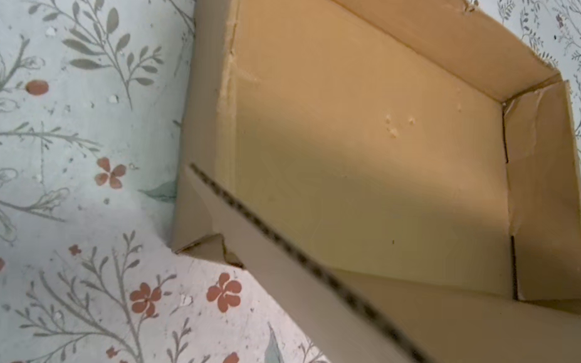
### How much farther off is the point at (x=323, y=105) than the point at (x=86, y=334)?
Depth difference is 9.2 cm.

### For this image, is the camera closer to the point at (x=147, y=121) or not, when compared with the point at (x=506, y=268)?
Yes

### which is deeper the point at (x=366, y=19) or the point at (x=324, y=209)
The point at (x=366, y=19) is further away.

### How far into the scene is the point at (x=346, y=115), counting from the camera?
Close to 25.2 cm.

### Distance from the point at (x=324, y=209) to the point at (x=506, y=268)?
18.1 cm

